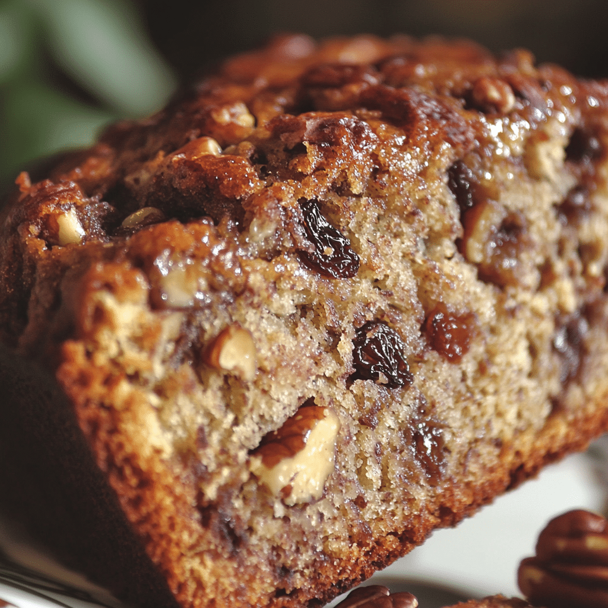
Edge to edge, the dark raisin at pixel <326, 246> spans 0.008 metres.
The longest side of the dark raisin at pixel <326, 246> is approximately 0.014 metres.
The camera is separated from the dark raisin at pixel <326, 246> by 0.158 metres.
